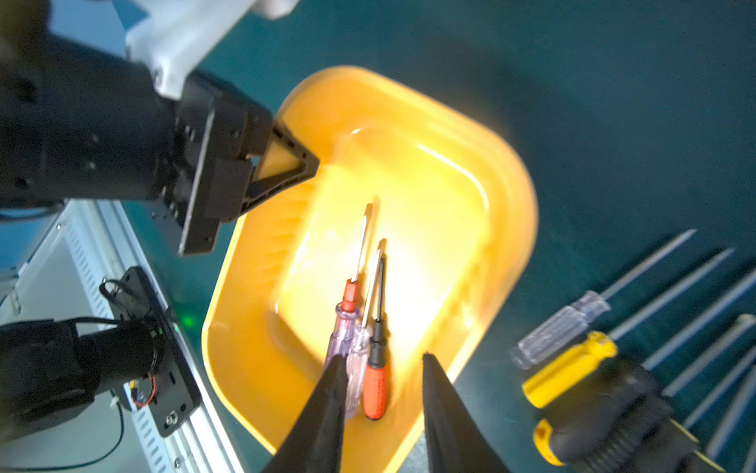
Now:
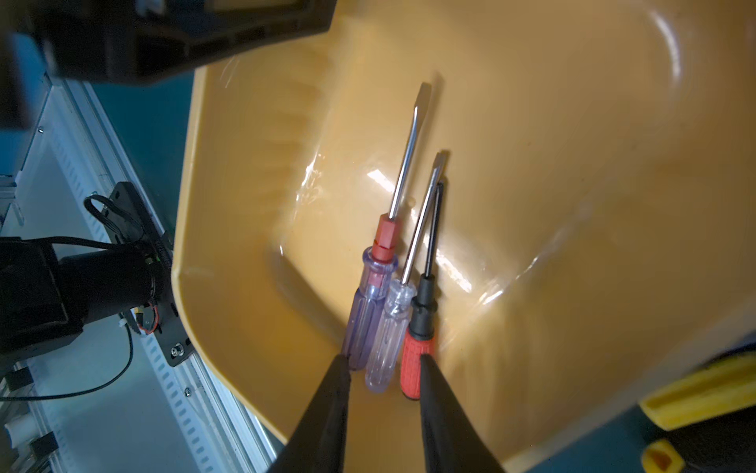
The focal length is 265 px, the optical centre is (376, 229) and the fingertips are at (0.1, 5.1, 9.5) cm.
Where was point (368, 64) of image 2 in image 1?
[337, 187]
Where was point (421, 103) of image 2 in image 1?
[368, 214]
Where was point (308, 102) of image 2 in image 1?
[301, 209]
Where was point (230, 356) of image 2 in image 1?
[233, 393]
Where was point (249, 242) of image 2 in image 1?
[254, 303]
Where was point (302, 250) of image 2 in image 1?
[292, 309]
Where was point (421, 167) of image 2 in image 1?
[371, 250]
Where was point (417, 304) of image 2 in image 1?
[372, 341]
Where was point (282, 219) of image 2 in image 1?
[278, 286]
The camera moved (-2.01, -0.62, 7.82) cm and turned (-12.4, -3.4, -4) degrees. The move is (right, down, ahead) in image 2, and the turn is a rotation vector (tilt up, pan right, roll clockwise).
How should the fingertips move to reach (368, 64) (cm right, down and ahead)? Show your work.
Same point in image 1: (337, 187)
Lens distortion: small, but non-square pixels can throw off triangulation
Estimated depth ≈ 13.9 cm
Right of the camera ≈ -0.4 cm
Down from the camera ≈ -8.0 cm
Offset = (right, down, depth) − fingertips = (-0.4, -8.0, 13.9) − (0.1, 5.1, 9.5) = (-0.5, -13.1, 4.4) cm
Between the fingers? no
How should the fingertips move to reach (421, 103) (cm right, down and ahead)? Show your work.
Same point in image 1: (368, 214)
Lens distortion: small, but non-square pixels can throw off triangulation
Estimated depth ≈ 13.5 cm
Right of the camera ≈ 2.3 cm
Down from the camera ≈ -6.0 cm
Offset = (right, down, depth) − fingertips = (2.3, -6.0, 13.5) − (0.1, 5.1, 9.5) = (2.2, -11.1, 4.0) cm
Between the fingers? no
